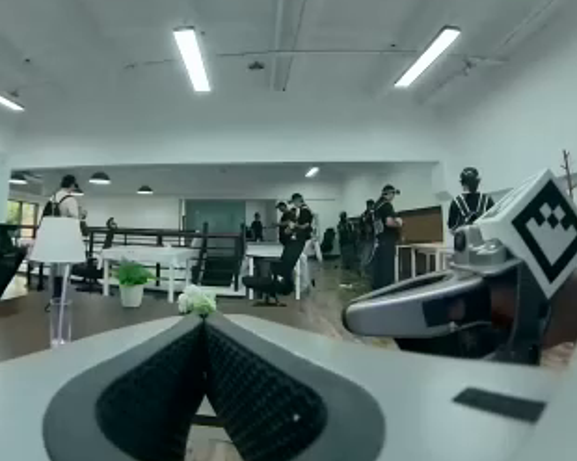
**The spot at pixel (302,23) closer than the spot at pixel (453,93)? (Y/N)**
Y

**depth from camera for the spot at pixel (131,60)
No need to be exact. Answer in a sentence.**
The spot at pixel (131,60) sits about 3.4 m away.

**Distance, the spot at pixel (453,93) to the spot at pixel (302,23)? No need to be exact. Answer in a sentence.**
My estimate is 3.0 m.

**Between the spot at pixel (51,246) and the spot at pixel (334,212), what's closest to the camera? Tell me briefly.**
The spot at pixel (51,246), I think.

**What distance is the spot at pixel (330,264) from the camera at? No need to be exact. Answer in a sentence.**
It's about 6.1 m away.

